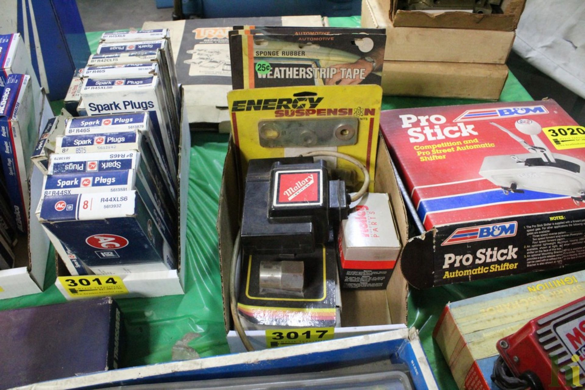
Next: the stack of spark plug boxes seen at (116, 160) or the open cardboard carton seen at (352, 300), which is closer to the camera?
the stack of spark plug boxes
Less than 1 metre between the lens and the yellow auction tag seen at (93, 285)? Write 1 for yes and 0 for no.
1
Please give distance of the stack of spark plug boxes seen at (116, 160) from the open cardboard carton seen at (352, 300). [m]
0.285 metres
